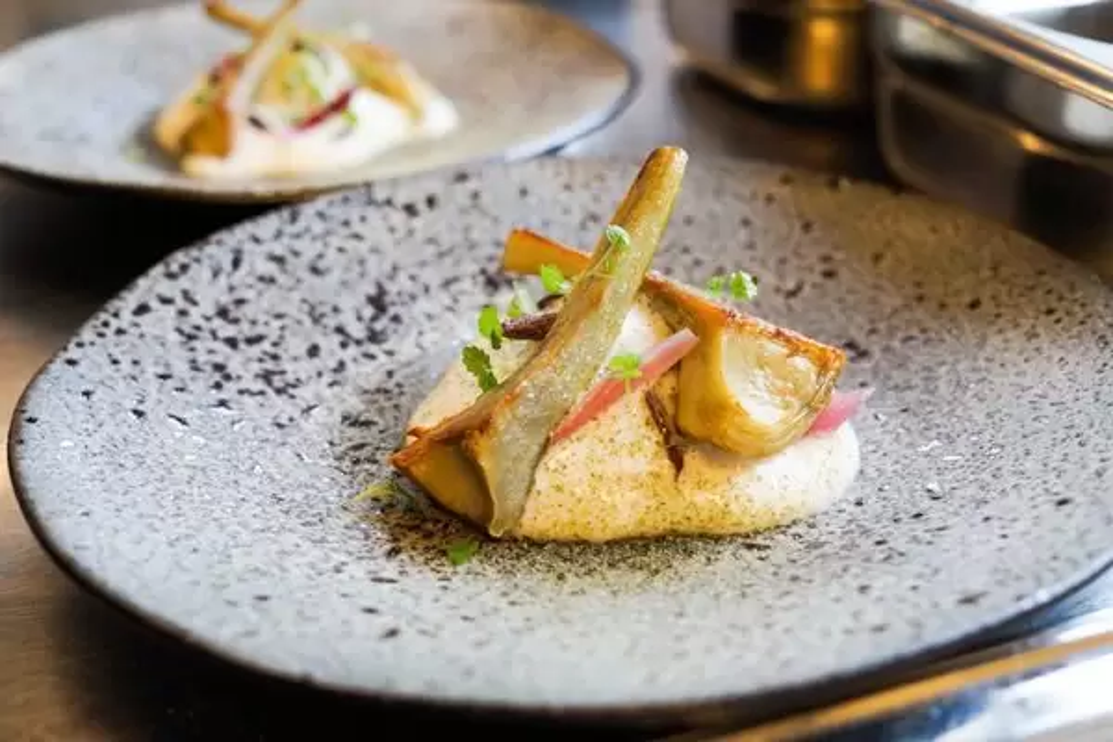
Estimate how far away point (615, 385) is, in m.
0.541
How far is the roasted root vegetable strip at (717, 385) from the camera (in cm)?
54.4
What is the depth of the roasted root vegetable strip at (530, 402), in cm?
53.5
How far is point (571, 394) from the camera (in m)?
0.540
